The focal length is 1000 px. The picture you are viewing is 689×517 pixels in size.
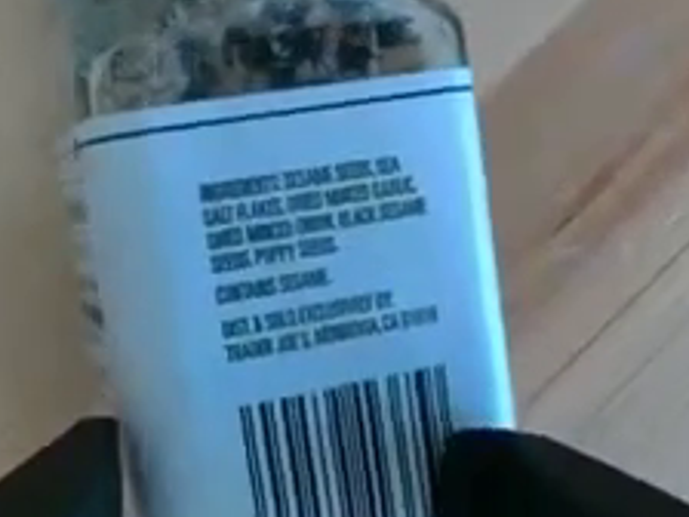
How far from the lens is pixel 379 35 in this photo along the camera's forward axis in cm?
10.5

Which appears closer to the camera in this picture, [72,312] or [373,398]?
[373,398]

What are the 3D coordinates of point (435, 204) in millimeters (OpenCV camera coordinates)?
(9, -6, 107)

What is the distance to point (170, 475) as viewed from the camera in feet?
0.334

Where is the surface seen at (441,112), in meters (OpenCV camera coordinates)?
(0.010, -0.015, 0.107)

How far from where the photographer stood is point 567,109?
0.153 metres

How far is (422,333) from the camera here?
107 mm

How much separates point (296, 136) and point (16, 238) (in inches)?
2.13

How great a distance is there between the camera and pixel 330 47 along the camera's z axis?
103mm

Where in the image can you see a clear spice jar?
(275, 287)

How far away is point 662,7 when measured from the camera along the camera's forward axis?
0.155m

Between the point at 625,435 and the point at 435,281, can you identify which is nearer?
the point at 435,281

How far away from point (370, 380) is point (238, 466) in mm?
17

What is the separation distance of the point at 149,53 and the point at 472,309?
4.3 centimetres

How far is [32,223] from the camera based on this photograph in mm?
136

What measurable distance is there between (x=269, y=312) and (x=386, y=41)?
3.1cm

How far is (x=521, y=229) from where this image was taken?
0.499ft
